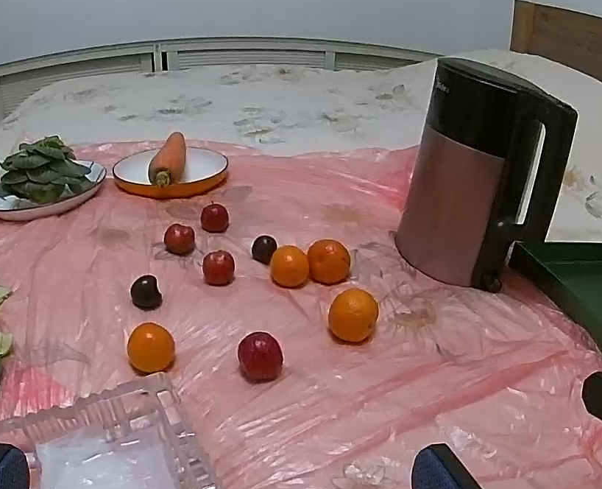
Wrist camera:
the carrot at 171,166 depth from viewpoint = 23.0 inches
pixel 300,313 distance from the carrot at 171,166 = 12.0 inches
Euclidean distance the red fruit at 260,356 to the pink plastic sheet at 363,409 = 3.3 inches
distance pixel 460,43 to pixel 288,380 = 94.9 inches
the pink plastic sheet at 363,409 camera range = 11.7 inches
camera-nearest of pixel 460,43 and the red fruit at 260,356 = the red fruit at 260,356
pixel 523,407 camera depth = 11.9 inches
pixel 133,367 to pixel 349,121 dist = 31.9 inches
